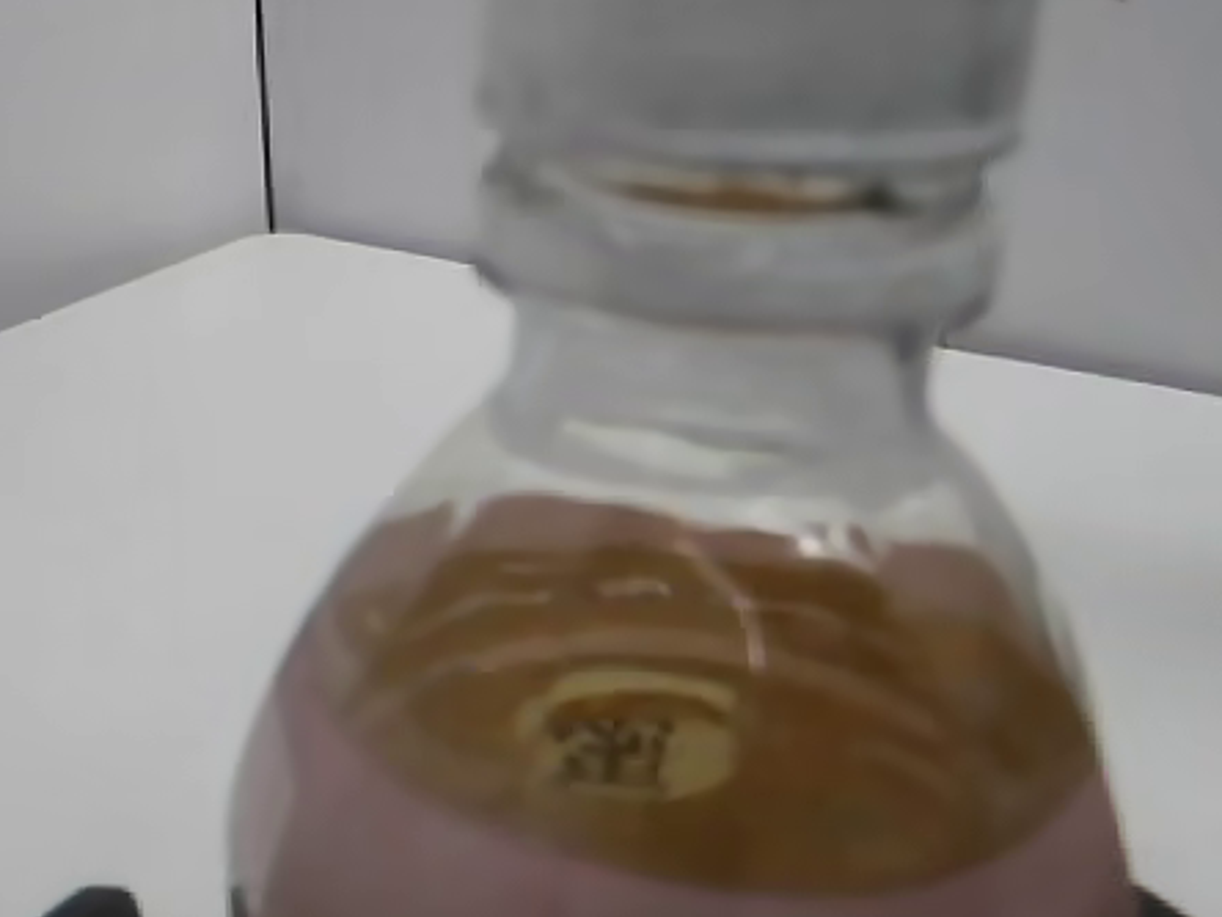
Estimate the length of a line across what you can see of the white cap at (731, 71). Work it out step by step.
Real size ≈ 26.4 cm
Opposite edges: (485, 71), (1025, 71)
Apparent size = 1025 - 485 = 540 px
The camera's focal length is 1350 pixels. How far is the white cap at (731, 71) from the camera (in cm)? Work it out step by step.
Depth = focal length × real size / apparent size = 1350 × 26.4 / 540 = 66.0 cm
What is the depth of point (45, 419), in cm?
50.1
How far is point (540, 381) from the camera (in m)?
0.564
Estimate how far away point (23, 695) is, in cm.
33.9
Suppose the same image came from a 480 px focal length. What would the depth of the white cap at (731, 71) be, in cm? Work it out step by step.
Depth = focal length × real size / apparent size = 480 × 26.4 / 540 = 23.5 cm
